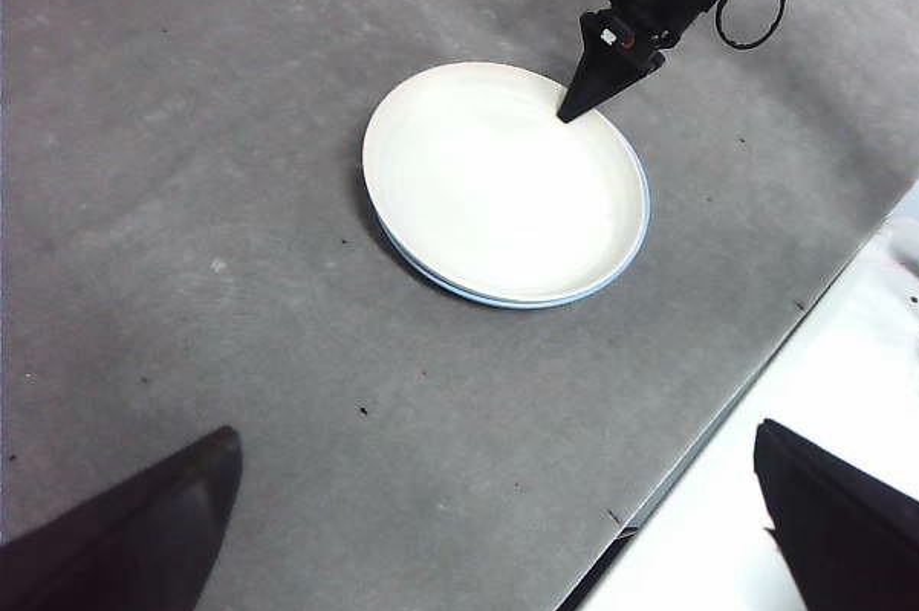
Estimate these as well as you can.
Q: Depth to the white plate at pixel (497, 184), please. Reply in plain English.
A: About 50.9 centimetres from the camera.
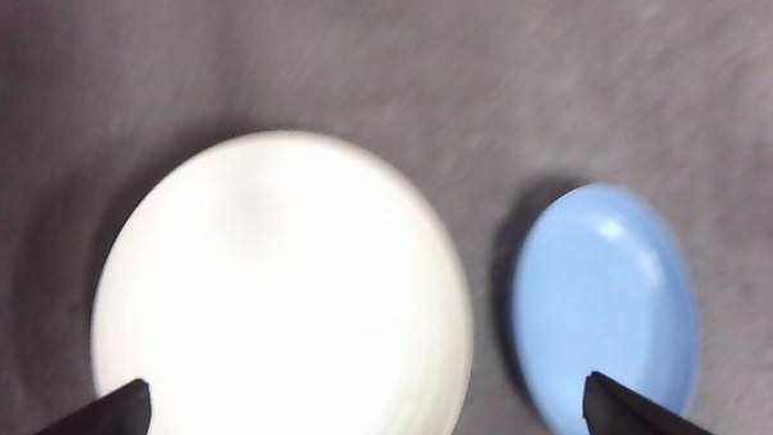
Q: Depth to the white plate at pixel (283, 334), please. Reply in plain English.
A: About 31.3 centimetres from the camera.
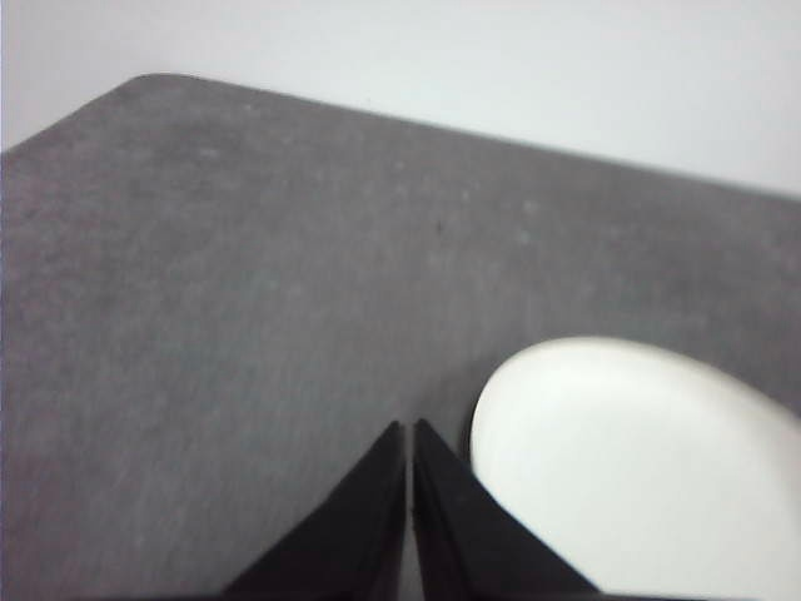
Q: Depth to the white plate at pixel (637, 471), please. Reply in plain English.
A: About 30.0 centimetres from the camera.
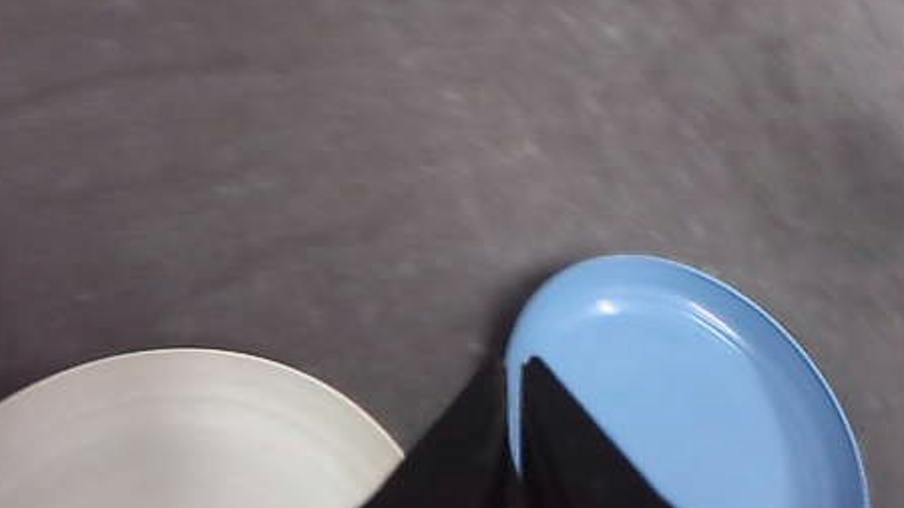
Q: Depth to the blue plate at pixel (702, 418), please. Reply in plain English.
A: About 47.7 centimetres from the camera.
